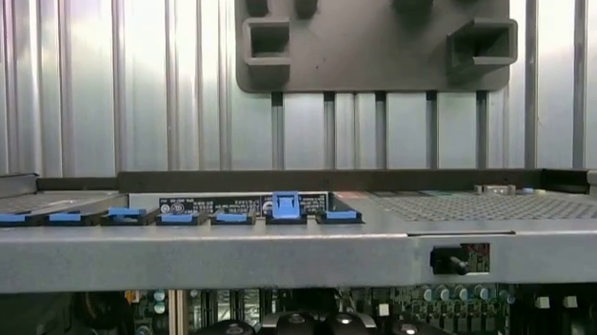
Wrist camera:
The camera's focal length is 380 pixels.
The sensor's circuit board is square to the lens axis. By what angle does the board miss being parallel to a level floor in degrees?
3°

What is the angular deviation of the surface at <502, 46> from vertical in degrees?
10°

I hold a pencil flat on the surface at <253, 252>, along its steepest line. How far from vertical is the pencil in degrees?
88°

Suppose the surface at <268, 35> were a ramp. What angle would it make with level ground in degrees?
76°

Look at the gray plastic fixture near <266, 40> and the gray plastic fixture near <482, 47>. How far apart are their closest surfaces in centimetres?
11.7 cm

